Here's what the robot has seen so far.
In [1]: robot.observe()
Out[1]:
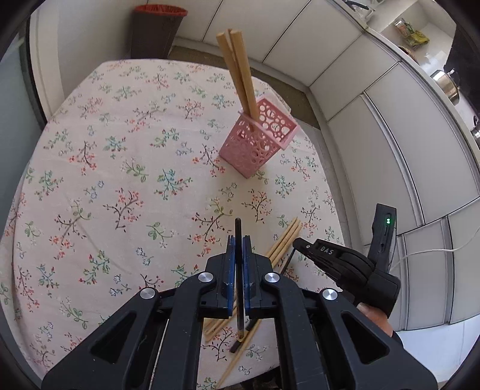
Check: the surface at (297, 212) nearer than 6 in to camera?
No

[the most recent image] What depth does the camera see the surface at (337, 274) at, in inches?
6.5

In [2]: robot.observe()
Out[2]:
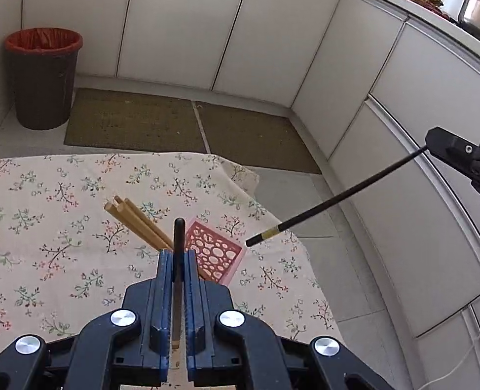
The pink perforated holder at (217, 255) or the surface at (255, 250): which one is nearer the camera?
pink perforated holder at (217, 255)

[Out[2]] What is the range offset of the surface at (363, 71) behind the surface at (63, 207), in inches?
22.6

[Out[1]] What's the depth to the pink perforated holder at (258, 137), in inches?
9.3

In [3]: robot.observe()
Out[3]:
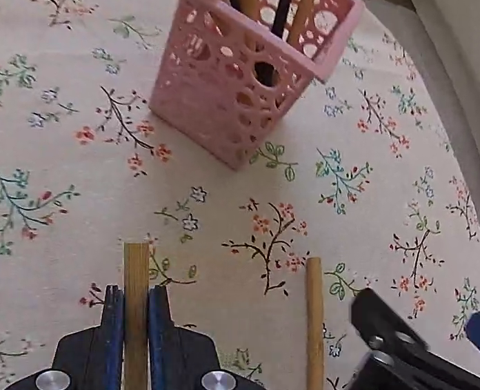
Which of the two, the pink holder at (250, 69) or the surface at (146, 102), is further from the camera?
surface at (146, 102)

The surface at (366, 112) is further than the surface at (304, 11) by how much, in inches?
4.6

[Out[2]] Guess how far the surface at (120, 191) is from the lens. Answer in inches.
18.6

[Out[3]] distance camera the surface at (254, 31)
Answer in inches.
6.5

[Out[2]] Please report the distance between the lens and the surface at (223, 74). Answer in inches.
47.6

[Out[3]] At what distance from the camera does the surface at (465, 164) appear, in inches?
32.0

